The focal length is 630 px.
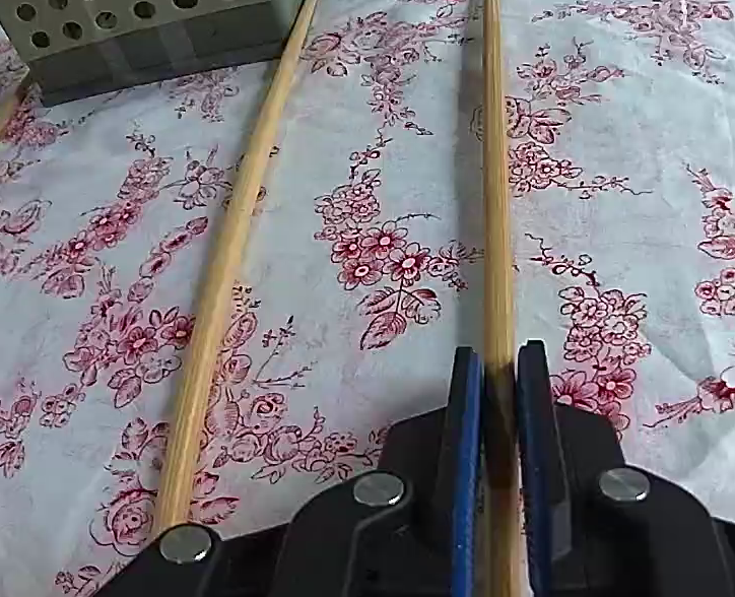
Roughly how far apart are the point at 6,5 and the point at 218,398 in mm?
186

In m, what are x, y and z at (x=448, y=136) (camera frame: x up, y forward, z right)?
(0.047, 0.177, 0.023)

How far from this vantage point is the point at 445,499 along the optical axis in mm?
83

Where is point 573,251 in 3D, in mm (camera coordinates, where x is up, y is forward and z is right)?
(11, 145, 49)

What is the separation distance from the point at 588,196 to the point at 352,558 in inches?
4.56

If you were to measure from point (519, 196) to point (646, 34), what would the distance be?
8.9 centimetres

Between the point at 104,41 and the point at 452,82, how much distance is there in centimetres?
14.0

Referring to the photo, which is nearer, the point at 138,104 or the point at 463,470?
the point at 463,470

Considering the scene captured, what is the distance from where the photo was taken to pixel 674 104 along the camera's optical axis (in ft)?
0.541

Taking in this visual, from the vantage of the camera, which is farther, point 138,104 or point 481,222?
point 138,104

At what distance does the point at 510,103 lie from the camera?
0.591ft

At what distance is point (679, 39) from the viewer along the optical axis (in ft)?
0.596

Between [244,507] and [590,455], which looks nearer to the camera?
[590,455]

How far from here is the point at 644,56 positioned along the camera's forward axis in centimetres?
18.0

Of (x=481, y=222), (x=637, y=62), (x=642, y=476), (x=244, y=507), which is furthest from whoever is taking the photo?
(x=637, y=62)

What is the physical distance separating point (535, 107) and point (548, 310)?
0.236 ft

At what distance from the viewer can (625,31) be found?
0.189m

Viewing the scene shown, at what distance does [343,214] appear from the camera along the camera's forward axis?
0.169m

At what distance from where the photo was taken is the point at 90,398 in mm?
154

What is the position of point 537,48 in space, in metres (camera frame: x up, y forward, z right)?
(0.084, 0.192, 0.055)

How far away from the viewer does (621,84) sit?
17.4 centimetres

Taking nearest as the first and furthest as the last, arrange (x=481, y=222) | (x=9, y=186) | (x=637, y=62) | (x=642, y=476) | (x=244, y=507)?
(x=642, y=476)
(x=244, y=507)
(x=481, y=222)
(x=637, y=62)
(x=9, y=186)

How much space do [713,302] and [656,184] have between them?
0.129 ft
